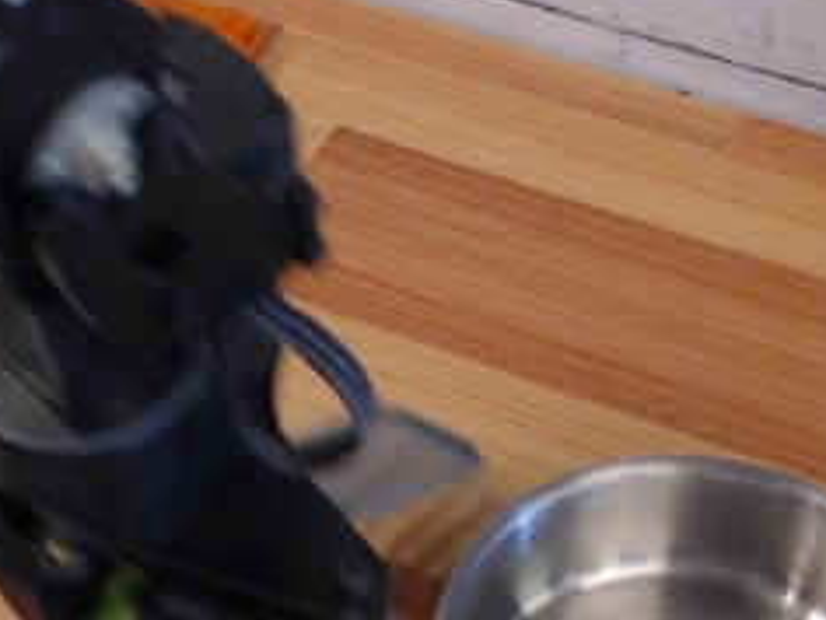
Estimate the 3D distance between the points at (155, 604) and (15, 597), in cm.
4.2
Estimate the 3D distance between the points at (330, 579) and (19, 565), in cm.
6.3
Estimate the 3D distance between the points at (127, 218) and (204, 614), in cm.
11.2
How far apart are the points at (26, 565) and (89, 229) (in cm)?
13.0
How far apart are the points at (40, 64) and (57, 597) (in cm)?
18.0
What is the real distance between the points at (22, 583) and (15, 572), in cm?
0.4
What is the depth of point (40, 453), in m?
0.306
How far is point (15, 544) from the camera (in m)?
0.365
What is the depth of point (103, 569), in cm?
40.8
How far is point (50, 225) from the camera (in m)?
0.249
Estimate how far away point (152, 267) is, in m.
0.287
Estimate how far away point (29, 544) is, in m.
0.368
